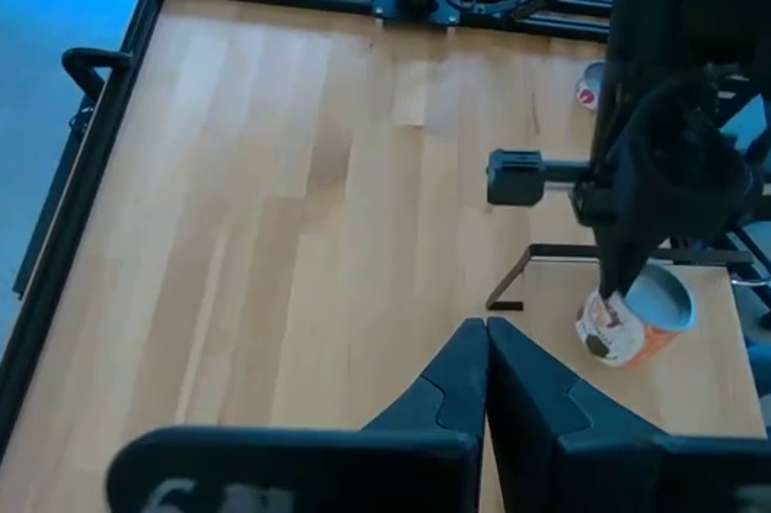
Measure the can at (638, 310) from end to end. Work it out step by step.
Real size: about 8.9 cm
Edge pixels: (589, 347), (681, 280)
Apparent size = sqrt((681 - 589)^2 + (347 - 280)^2) = 114 px
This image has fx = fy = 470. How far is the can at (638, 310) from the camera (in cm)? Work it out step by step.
Distance from the camera = focal length * real size / apparent size = 470 * 8.9 / 114 = 36.7 cm
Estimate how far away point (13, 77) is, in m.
1.55
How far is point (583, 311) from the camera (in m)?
0.39
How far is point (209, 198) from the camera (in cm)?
56.5
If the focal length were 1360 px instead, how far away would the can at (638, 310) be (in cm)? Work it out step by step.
Distance from the camera = focal length * real size / apparent size = 1360 * 8.9 / 114 = 106.2 cm
